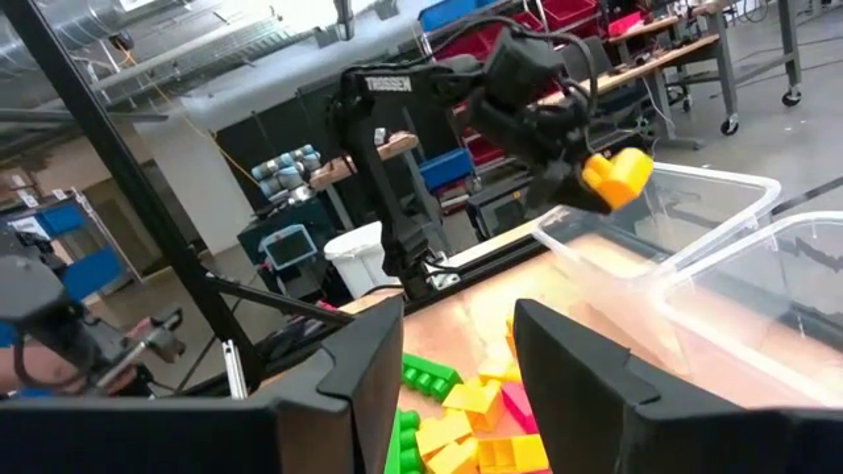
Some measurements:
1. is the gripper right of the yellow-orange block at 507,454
no
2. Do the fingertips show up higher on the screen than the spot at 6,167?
no
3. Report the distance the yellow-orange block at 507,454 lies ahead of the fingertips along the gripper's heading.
about 0.230 metres
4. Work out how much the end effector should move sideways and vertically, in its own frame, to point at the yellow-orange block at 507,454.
0.075 metres to the right / 0.301 metres down
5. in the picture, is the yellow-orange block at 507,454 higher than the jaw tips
no
